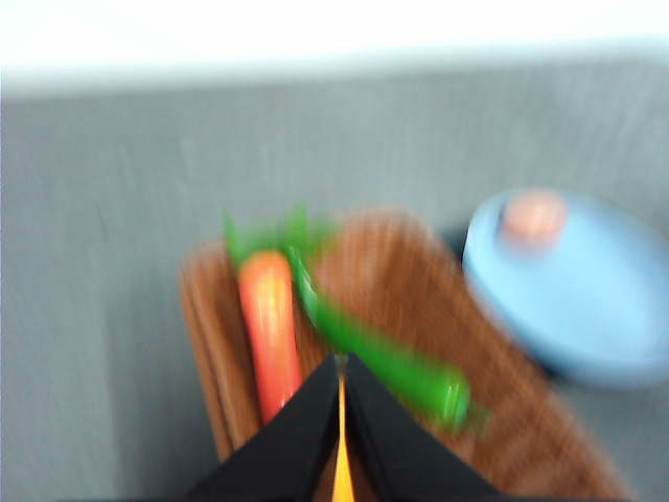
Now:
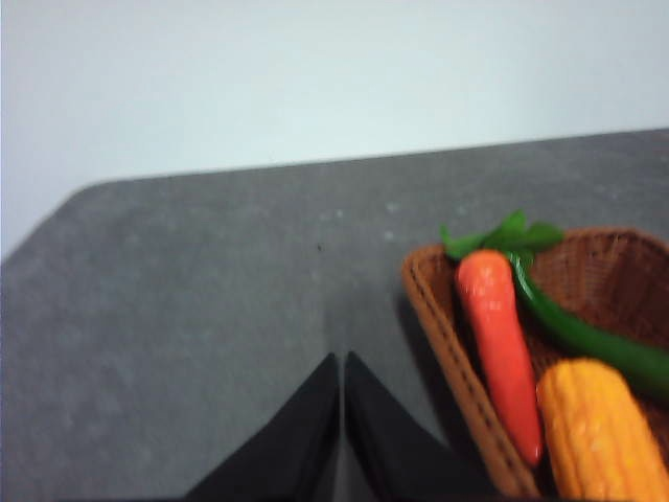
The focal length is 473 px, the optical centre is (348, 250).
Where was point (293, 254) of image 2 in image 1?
[67, 228]
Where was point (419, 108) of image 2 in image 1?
[224, 27]
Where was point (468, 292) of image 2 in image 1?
[247, 299]
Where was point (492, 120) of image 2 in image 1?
[306, 45]
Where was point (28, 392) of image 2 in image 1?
out of view
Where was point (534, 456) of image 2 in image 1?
hidden
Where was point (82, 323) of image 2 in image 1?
out of view
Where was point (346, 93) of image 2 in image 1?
[131, 4]
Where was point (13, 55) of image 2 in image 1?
out of view
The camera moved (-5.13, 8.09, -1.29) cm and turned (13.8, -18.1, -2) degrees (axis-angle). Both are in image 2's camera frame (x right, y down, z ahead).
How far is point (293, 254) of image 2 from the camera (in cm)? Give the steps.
Match in image 1: (67, 228)
Lens distortion: small
Corrected for the turn = (67, 228) rotated by (-13.8, 18.1, 2) degrees = (239, 333)
Parallax in y = 333 - 254 = 79 px
Pixels from centre = 333 - 250 = 83 px
Depth = (focal length * move down - pixels from centre * move ahead) / parallax = (473 * 8.09 - 83 * (-1.29)) / 79 = (3826.57 - (-107.07)) / 79 = 3933.64 / 79 = 49.8 cm
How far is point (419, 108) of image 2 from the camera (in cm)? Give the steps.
Match in image 1: (224, 27)
Lens distortion: small
Corrected for the turn = (224, 27) rotated by (-13.8, 18.1, 2) degrees = (385, 158)
Parallax in y = 158 - 108 = 50 px
Pixels from centre = 158 - 250 = -92 px
Depth = (focal length * move down - pixels from centre * move ahead) / parallax = (473 * 8.09 - (-92) * (-1.29)) / 50 = (3826.57 - 118.68) / 50 = 3707.89 / 50 = 74.2 cm
